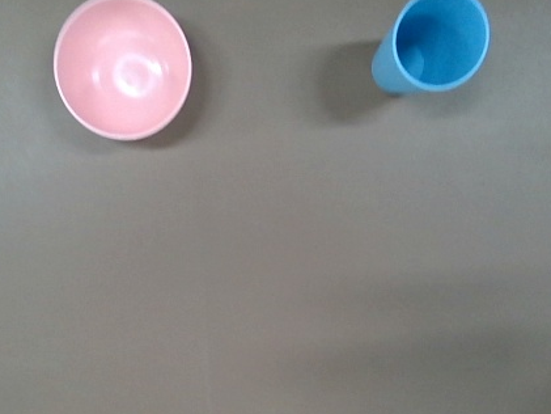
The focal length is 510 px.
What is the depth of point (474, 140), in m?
0.542
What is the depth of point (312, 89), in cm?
53.8
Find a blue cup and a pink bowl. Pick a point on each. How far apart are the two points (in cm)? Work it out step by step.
Blue cup: at (433, 49), depth ~ 50.7 cm
Pink bowl: at (123, 58), depth ~ 52.7 cm
Difference in the image plane ~ 31.6 cm
Depth difference = 52.7 - 50.7 = 2.0 cm
Straight-line distance = sqrt(difference in the image plane**2 + depth difference**2) = sqrt(31.6**2 + 2.0**2) = 31.7 cm
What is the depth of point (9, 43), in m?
0.539
